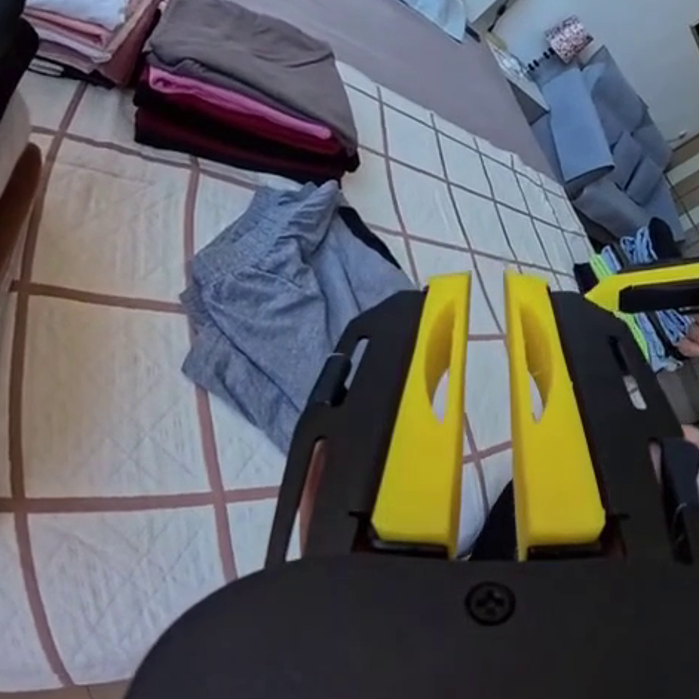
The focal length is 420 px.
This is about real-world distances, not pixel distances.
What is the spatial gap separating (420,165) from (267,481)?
60.5cm

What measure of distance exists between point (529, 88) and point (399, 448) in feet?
7.505

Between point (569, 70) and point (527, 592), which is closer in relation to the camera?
point (527, 592)

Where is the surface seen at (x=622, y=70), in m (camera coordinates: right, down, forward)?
(1.655, -1.777, 1.841)

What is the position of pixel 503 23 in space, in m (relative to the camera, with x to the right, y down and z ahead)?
(0.686, -1.648, 1.575)

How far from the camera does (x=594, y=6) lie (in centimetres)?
143.0

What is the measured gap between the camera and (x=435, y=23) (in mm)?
1168

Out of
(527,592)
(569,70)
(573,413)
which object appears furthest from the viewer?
(569,70)

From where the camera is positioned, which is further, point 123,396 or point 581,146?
point 581,146

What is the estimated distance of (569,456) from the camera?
0.223ft

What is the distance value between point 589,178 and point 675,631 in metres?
2.212

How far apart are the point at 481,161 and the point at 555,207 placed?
34.7cm

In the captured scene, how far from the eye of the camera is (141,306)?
35.5 centimetres

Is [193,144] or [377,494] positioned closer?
[377,494]

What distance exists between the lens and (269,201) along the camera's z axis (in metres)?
0.447

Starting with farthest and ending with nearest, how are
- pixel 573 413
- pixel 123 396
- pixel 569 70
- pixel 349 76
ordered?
1. pixel 569 70
2. pixel 349 76
3. pixel 123 396
4. pixel 573 413

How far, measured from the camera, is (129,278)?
0.357 metres

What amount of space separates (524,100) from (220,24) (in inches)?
73.20

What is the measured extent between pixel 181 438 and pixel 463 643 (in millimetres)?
324

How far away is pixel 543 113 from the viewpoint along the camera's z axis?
1820 mm

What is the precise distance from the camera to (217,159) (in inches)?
17.54

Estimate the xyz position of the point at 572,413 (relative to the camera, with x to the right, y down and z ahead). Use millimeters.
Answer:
(43, 14, 74)

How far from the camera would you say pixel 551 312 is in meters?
0.095
